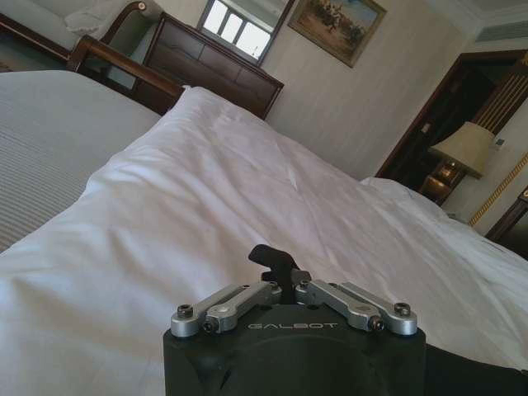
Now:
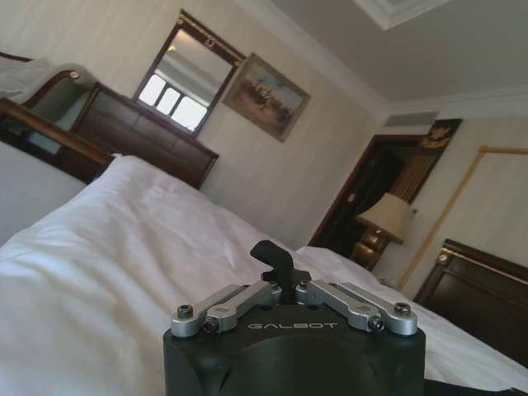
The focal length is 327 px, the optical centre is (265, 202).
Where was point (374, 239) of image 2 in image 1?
[447, 173]
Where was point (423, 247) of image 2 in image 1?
[505, 182]
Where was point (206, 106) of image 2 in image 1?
[270, 32]
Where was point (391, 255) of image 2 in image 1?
[465, 189]
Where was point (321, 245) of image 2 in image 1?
[388, 177]
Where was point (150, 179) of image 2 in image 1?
[218, 109]
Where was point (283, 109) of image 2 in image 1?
[354, 28]
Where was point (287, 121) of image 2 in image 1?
[358, 43]
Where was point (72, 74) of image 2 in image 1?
[139, 6]
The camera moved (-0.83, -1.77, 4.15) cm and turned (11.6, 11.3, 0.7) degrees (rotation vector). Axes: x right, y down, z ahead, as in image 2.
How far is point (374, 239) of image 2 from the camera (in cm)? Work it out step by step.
In image 1: (447, 173)
Lens distortion: small
With the camera's turn undone = (447, 173) rotated by (-11.6, -11.3, -0.7) degrees = (370, 238)
Disparity in x = 370 - 374 = -4 px, too small to triangulate
Depth ≈ 274.5 cm
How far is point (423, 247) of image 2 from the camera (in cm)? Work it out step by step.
In image 1: (505, 182)
Lens distortion: small
With the camera's turn undone = (505, 182) rotated by (-11.6, -11.3, -0.7) degrees = (419, 245)
Disparity in x = 419 - 423 = -4 px, too small to triangulate
Depth ≈ 256.5 cm
